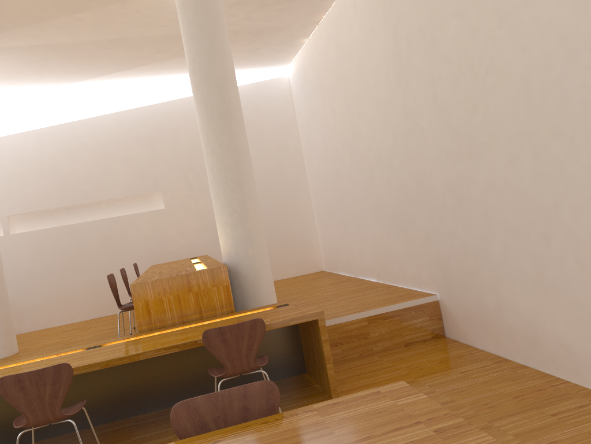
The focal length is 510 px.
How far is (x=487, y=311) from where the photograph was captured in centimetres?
380

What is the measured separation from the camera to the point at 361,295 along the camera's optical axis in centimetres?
516

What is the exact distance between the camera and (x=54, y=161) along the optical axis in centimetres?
727

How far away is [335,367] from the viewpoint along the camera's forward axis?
4.18 m

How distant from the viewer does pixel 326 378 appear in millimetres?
3544

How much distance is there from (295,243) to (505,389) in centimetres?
509

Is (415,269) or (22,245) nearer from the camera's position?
(415,269)

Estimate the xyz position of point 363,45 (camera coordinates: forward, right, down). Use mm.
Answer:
(5097, 681, -1756)

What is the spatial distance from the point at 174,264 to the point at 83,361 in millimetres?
2797

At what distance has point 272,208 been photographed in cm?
794

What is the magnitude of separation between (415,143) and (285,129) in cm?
388

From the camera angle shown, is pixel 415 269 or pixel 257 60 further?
pixel 257 60

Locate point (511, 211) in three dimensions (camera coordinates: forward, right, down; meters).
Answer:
(3.33, 1.40, -0.07)

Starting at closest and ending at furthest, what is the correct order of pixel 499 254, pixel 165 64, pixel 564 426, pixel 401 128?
pixel 564 426
pixel 499 254
pixel 401 128
pixel 165 64

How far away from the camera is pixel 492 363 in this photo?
3601 millimetres

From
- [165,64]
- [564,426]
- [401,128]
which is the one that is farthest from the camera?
[165,64]

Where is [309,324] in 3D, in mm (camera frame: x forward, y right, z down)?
(3756, 104, 752)

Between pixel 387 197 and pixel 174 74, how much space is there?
3.88 m

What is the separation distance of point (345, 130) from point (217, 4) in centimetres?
209

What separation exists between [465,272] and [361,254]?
2.31 metres

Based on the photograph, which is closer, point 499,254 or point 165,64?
point 499,254

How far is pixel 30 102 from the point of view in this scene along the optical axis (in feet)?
24.1

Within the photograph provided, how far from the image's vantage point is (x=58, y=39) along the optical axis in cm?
549
